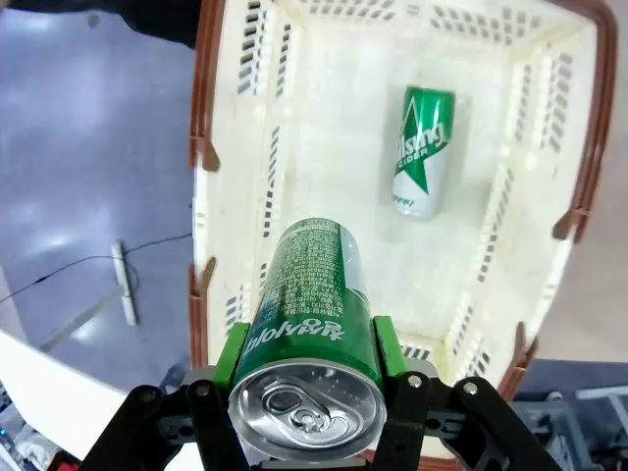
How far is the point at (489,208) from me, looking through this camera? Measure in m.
The camera is 0.358 meters from the point at (489,208).
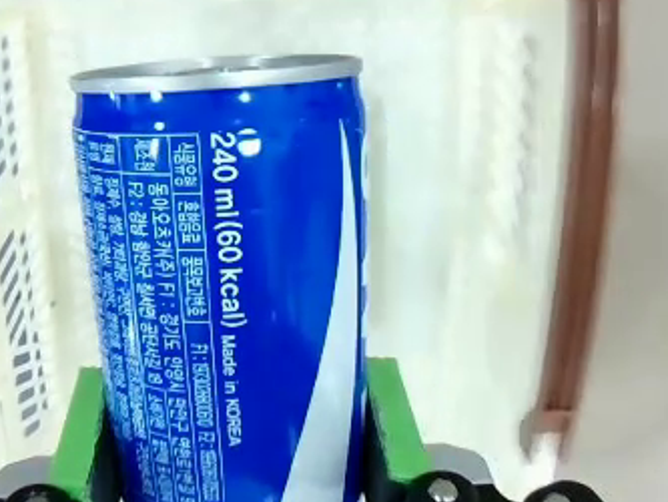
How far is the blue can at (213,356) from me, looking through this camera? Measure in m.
The camera is 0.114 meters from the blue can at (213,356).
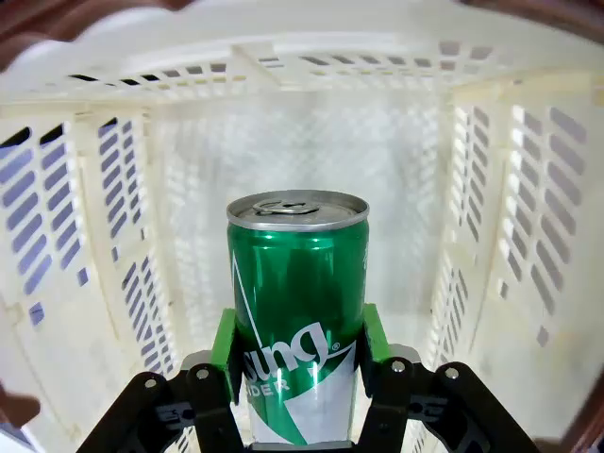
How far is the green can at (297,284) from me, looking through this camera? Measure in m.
The camera is 0.109 meters from the green can at (297,284).
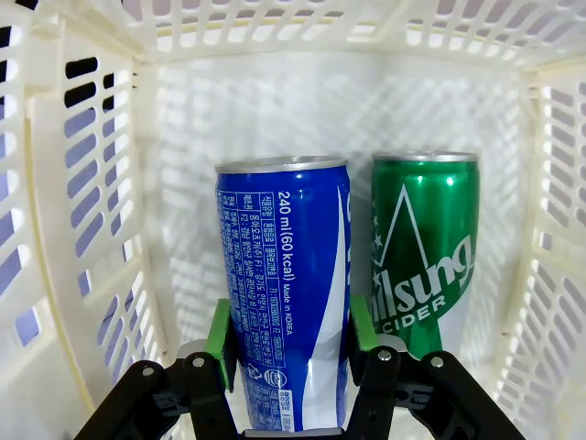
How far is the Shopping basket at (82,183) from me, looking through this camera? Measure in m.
The camera is 0.113 meters from the Shopping basket at (82,183).
